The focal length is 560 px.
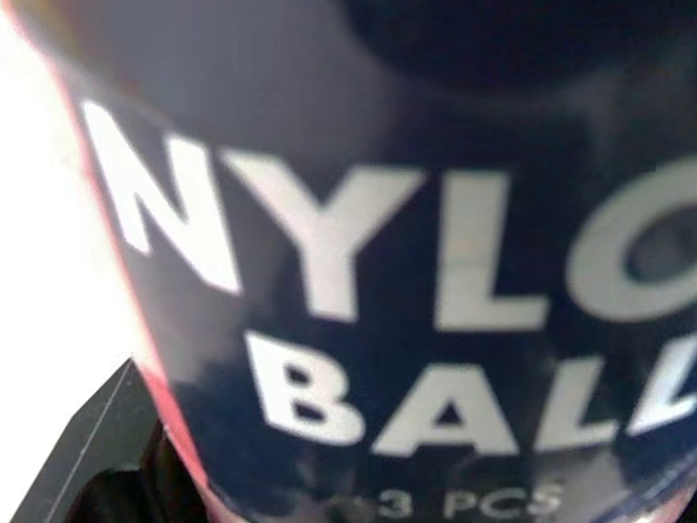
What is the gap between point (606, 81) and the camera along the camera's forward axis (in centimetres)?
2.9

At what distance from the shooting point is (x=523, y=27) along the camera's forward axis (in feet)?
0.09

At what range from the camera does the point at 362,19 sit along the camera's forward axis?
2.9cm

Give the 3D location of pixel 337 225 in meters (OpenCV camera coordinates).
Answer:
(-0.001, -0.002, 0.035)

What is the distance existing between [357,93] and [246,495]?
0.04 m

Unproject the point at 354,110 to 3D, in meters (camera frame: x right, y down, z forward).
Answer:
(0.000, -0.009, 0.031)

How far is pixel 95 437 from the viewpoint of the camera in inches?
2.57

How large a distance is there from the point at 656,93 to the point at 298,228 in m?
0.02

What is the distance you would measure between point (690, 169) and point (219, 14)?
0.095 feet

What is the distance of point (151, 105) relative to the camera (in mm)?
35

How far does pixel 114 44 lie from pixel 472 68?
0.069 feet

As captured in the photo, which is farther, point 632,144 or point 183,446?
point 183,446

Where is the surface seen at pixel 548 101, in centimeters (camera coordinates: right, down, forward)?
(1.1, -0.9, 3.0)

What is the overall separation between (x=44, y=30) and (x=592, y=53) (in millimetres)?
33

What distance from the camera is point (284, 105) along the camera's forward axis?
0.105 feet

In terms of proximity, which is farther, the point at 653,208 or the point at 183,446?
the point at 183,446

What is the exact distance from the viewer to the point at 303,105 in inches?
1.25

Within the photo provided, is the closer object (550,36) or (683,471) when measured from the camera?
(550,36)

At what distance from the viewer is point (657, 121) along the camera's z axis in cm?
3.0

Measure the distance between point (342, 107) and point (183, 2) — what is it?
0.41 inches

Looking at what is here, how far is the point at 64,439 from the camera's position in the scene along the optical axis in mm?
66
